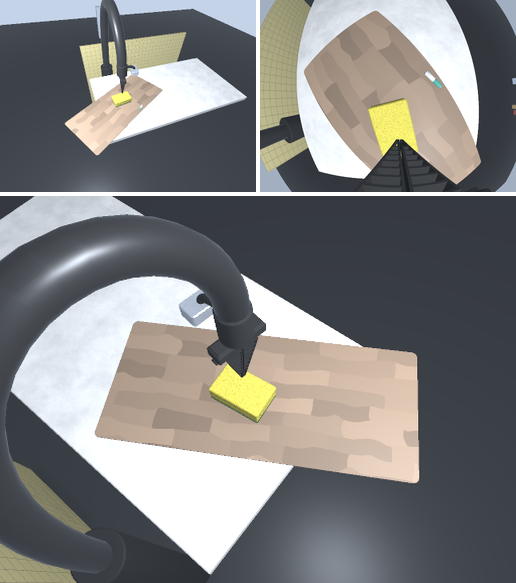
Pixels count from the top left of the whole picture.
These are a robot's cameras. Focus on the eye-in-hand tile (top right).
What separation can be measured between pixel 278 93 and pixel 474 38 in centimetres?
229.1

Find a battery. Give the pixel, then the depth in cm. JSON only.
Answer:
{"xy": [433, 79], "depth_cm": 19.0}

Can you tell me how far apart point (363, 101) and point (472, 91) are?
0.877 ft

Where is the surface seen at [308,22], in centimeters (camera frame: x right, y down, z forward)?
(-28.8, -25.9, 21.7)

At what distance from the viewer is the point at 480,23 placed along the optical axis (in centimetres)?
102.8

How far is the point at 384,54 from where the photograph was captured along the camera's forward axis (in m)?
0.204

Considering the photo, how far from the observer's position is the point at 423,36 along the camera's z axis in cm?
20.2

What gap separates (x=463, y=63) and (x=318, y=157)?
48.0cm

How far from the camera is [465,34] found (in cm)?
106.2

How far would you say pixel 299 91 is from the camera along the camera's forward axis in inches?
8.62

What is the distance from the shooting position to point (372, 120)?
0.565 ft

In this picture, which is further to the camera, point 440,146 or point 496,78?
point 496,78

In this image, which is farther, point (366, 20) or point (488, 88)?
point (488, 88)

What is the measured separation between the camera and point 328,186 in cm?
120.2

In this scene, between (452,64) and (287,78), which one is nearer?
(452,64)

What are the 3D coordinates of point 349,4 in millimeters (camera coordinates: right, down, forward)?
(-121, -282, 209)

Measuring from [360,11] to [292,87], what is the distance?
500mm

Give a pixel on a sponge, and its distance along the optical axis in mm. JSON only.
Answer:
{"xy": [392, 124], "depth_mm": 171}

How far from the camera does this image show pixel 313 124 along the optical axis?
0.712ft
